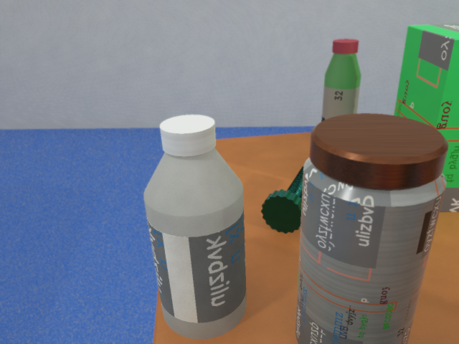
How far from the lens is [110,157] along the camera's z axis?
8.252ft

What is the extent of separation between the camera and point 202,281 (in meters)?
0.224

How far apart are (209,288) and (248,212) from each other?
0.154m

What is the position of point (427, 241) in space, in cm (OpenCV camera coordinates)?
(8.9, 3.2, 17.3)

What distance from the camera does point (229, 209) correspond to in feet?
0.694

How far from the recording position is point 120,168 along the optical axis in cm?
235.4

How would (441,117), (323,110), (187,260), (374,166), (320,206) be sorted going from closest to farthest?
(374,166) < (320,206) < (187,260) < (441,117) < (323,110)

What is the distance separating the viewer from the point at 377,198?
159mm

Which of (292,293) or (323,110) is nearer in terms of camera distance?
(292,293)

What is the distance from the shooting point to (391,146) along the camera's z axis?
0.531ft

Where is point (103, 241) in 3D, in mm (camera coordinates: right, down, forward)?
(-556, 309, 1695)

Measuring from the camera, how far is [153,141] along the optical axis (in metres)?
2.732

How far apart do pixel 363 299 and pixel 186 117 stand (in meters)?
0.133

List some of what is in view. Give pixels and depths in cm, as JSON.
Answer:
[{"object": "jar", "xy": [366, 227], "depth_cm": 16.4}]

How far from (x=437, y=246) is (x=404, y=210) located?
194mm

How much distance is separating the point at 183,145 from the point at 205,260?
67 millimetres

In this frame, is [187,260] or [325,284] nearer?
[325,284]

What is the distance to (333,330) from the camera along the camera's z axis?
0.197 meters
